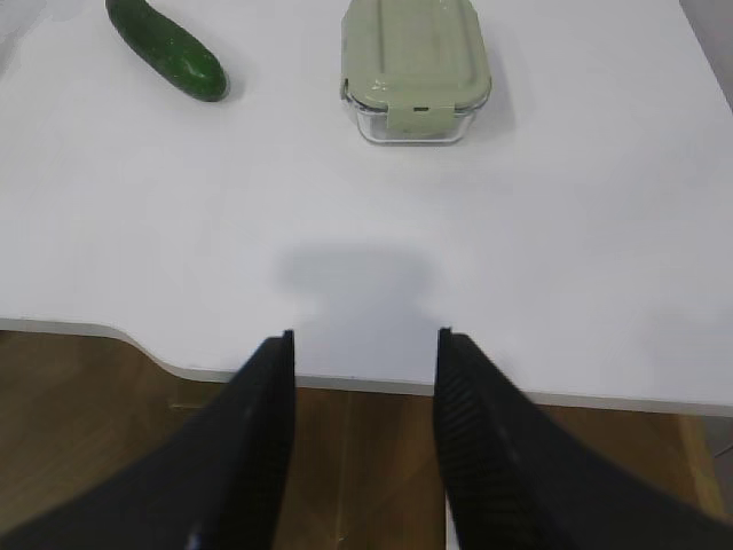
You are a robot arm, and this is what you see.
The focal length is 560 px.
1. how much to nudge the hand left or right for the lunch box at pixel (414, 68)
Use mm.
42 mm right.
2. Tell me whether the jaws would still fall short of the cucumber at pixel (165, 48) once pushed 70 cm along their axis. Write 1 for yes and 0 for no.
0
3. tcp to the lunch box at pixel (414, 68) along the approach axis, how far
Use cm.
Around 31.8 cm.
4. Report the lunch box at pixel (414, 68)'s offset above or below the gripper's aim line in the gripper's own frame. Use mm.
28 mm up.
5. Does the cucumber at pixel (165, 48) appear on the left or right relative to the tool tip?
Left.
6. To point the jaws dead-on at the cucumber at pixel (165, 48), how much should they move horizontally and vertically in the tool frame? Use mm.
147 mm left, 37 mm up.
